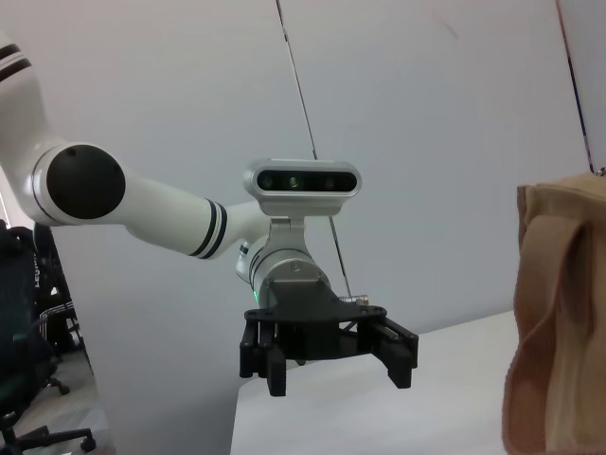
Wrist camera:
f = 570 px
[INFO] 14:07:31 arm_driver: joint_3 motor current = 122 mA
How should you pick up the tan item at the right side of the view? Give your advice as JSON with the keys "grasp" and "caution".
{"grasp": "close your gripper on the strap and lift slowly", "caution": "it looks soft and may sag or swing, so keep it clear of the other arm"}
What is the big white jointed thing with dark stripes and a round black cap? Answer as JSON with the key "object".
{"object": "robot arm"}
From the camera, how far is the spot at 28,378?
254.0 cm
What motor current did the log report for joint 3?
122 mA
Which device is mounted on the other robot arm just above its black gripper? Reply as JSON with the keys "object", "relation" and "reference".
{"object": "camera", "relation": "above", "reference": "black gripper"}
